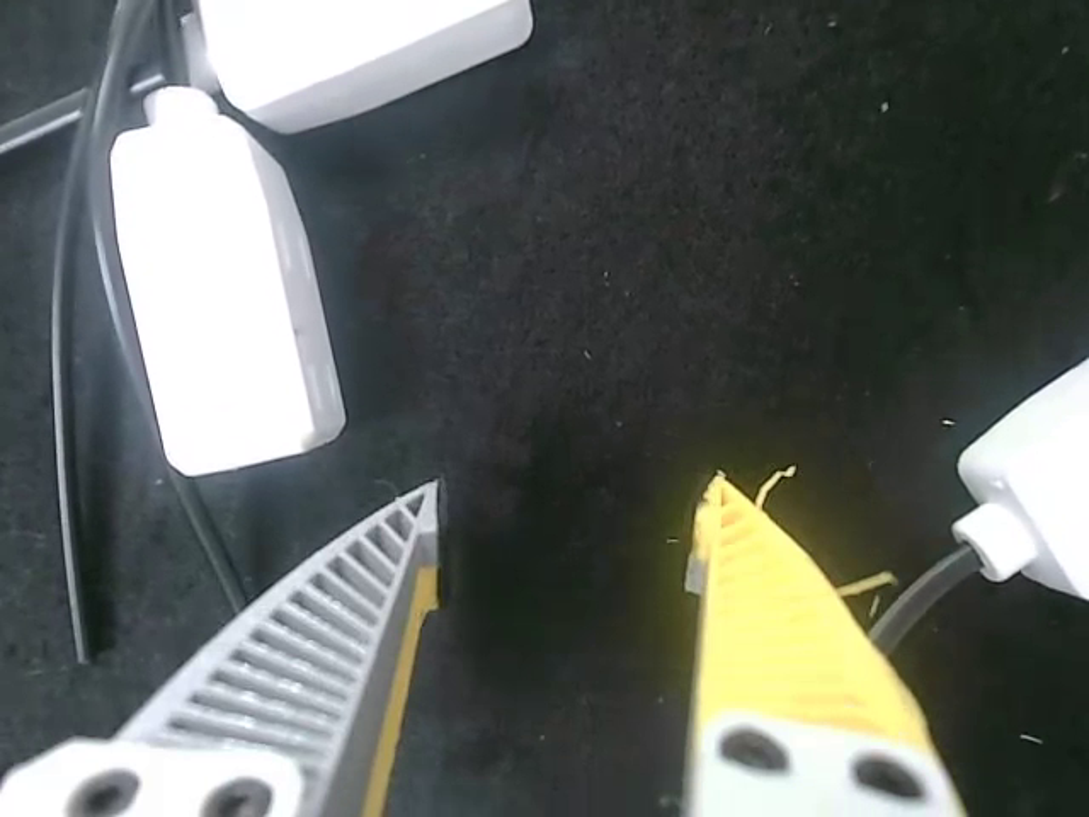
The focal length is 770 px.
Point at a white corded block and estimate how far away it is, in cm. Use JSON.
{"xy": [220, 325], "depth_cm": 10.9}
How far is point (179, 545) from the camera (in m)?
0.139
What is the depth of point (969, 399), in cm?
13.9
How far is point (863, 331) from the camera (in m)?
0.139
